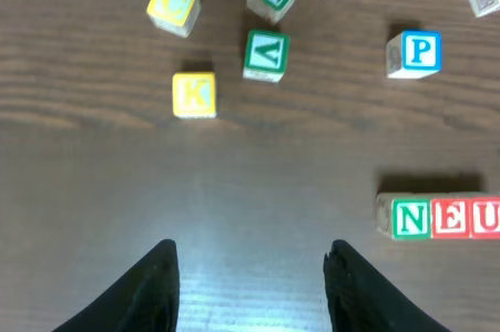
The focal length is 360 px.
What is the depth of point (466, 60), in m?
0.305
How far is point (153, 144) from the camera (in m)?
0.290
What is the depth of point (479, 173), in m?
0.301
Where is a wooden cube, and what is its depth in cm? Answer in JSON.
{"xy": [174, 4], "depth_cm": 26.6}
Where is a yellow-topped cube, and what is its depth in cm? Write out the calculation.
Location: (194, 83)
Edges: (194, 73), (194, 117)
Apparent span = 117 - 73 = 44 px
Real span: about 3.2 cm
Distance = focal length * real span / apparent span = 360 * 3.2 / 44 = 26.2 cm
